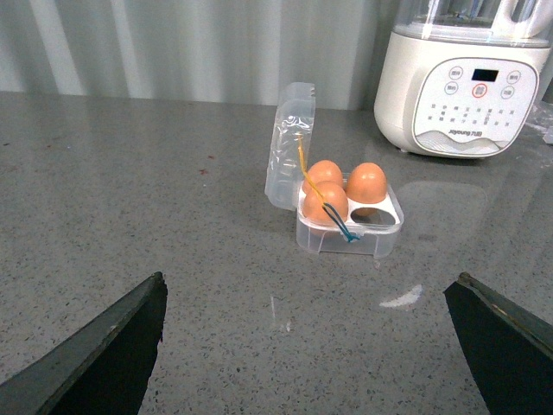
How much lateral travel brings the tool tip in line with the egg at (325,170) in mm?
41 mm right
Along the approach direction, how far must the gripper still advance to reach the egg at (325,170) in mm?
roughly 245 mm
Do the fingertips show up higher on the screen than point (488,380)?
yes
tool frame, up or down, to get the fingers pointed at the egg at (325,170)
down
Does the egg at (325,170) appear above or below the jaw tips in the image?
above
